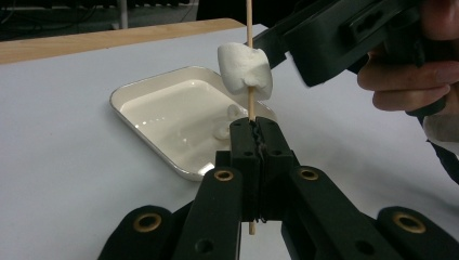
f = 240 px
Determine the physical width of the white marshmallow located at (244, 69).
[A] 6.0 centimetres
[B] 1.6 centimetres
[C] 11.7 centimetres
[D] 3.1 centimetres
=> [D]
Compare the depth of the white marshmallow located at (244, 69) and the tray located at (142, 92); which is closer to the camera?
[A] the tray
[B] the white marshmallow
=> [B]
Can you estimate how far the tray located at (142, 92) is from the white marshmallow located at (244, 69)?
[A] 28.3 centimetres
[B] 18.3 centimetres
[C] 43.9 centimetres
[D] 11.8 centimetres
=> [B]
